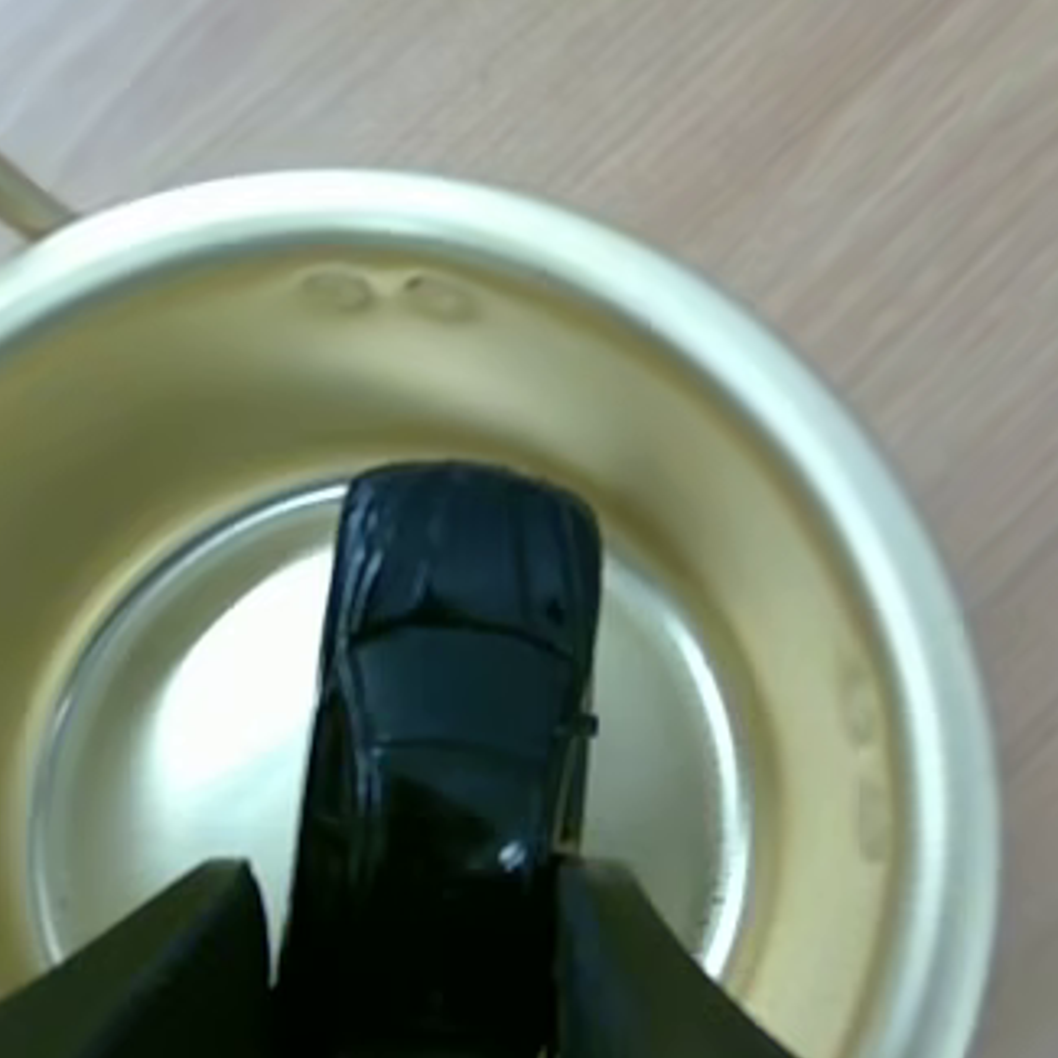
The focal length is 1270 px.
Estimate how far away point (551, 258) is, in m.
0.162
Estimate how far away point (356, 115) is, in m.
0.252
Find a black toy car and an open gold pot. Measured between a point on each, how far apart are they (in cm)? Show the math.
Black toy car: at (444, 704), depth ~ 11.5 cm
Open gold pot: at (903, 756), depth ~ 14.9 cm
Offset across the image ~ 5.2 cm
Depth offset = 14.9 - 11.5 = 3.4 cm
Distance = sqrt(offset across the image**2 + depth offset**2) = sqrt(5.2**2 + 3.4**2) = 6.2 cm
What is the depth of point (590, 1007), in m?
0.088
